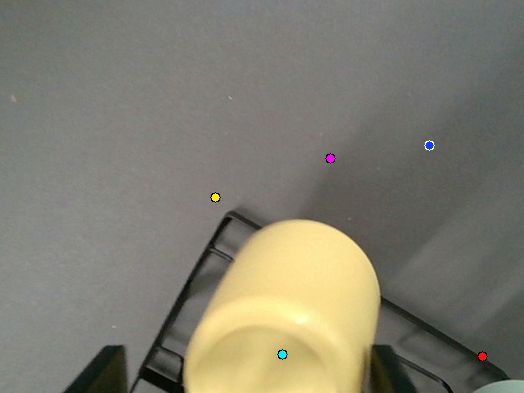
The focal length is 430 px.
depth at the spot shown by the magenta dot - 27.0 cm
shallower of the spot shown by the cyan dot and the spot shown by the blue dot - the spot shown by the cyan dot
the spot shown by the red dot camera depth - 28.8 cm
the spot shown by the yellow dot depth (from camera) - 27.7 cm
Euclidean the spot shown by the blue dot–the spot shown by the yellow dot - 13.9 cm
